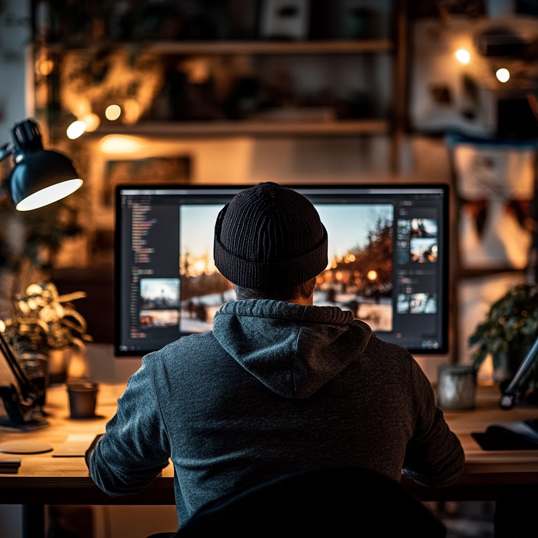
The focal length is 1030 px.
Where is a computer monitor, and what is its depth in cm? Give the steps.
Position in the image: (352, 278)
Endpoints: (115, 265), (446, 260)
Span in pixels = sqrt((446 - 115)**2 + (265 - 260)**2) = 331 px
True span ~ 71.5 cm
Depth = focal length * true span / span in pixels = 1030 * 71.5 / 331 = 222.5 cm
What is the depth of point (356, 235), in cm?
223.0
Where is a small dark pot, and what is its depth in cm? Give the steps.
Position in the image: (37, 373)
Endpoints: (31, 352), (44, 404)
Span in pixels = sqrt((44 - 31)**2 + (404 - 352)**2) = 54 px
True span ~ 11.6 cm
Depth = focal length * true span / span in pixels = 1030 * 11.6 / 54 = 221.3 cm
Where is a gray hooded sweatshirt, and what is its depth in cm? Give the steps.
Position in the image: (272, 407)
Endpoints: (109, 423), (431, 394)
Span in pixels = sqrt((431 - 109)**2 + (423 - 394)**2) = 323 px
True span ~ 51.6 cm
Depth = focal length * true span / span in pixels = 1030 * 51.6 / 323 = 164.5 cm
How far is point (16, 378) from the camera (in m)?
2.10
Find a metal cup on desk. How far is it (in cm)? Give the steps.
Position in the image: (456, 387)
Endpoints: (455, 410), (457, 364)
Span in pixels = sqrt((457 - 455)**2 + (410 - 364)**2) = 46 px
True span ~ 10.1 cm
Depth = focal length * true span / span in pixels = 1030 * 10.1 / 46 = 226.2 cm
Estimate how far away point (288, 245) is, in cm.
165.6
